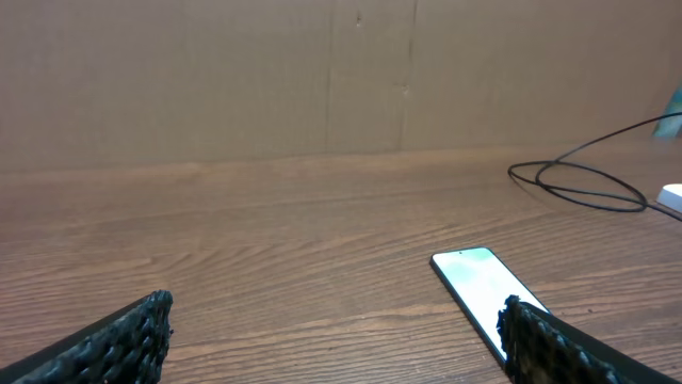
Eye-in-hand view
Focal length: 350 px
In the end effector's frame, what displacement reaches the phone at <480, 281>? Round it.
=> It's 14 centimeters right, 16 centimeters down and 21 centimeters forward.
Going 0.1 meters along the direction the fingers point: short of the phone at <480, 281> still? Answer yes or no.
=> yes
